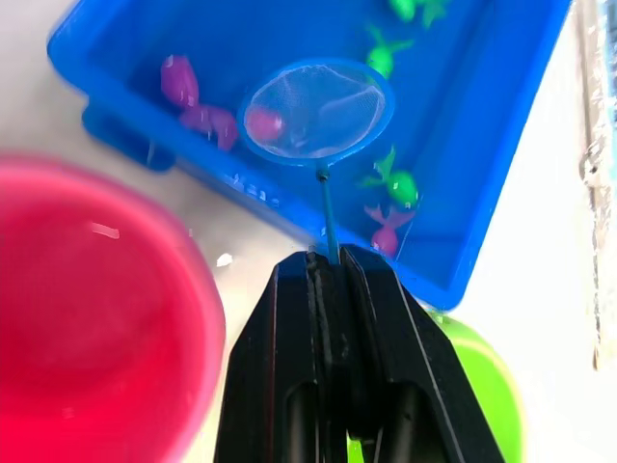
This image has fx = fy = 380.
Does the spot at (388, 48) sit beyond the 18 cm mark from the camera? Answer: Yep
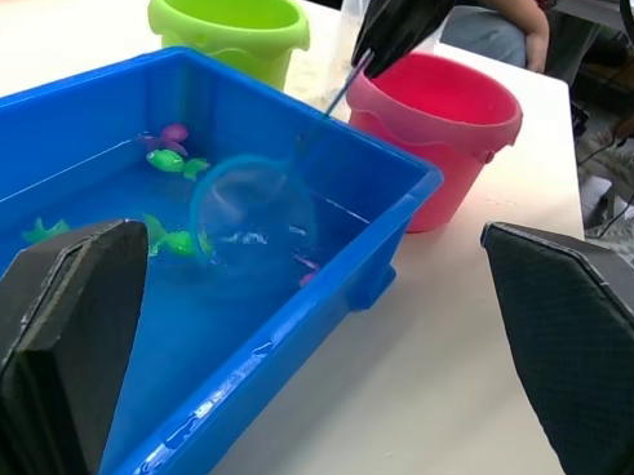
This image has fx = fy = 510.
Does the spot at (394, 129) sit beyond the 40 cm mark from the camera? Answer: Nope
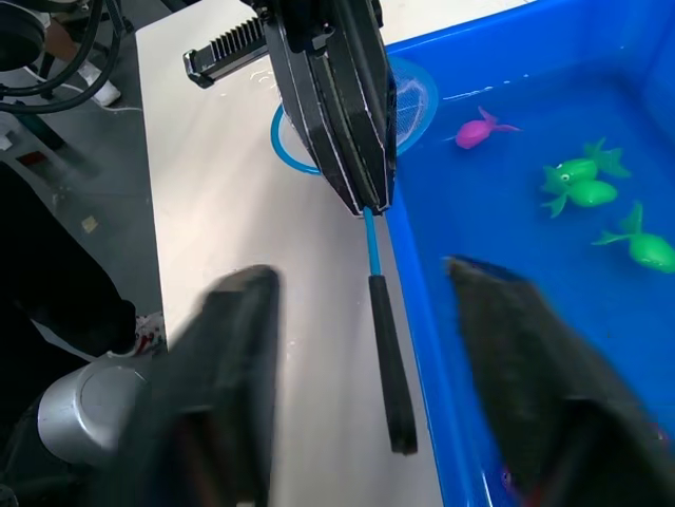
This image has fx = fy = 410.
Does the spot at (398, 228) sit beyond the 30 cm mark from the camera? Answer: Nope
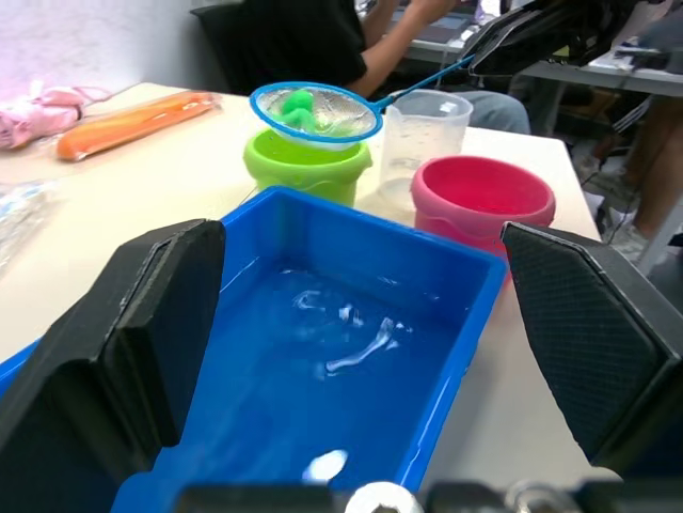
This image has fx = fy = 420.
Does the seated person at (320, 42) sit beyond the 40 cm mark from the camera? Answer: Yep
